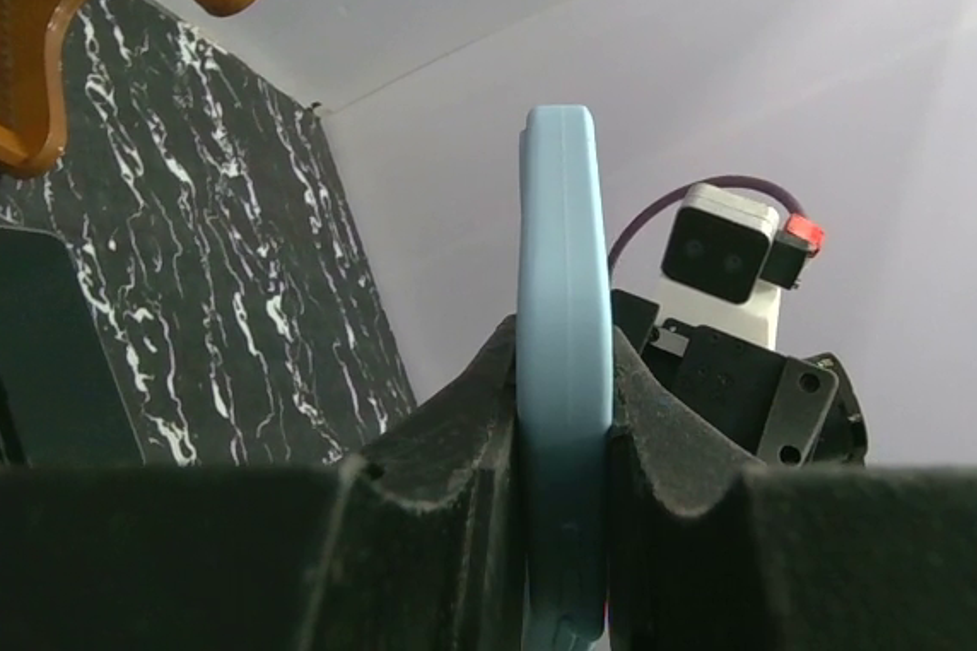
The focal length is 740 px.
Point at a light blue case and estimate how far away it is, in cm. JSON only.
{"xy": [566, 356], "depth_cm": 9.9}
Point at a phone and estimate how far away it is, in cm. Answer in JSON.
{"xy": [43, 359], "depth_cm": 36.2}
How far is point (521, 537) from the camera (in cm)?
10.1
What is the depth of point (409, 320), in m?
0.88
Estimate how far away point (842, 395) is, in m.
0.37
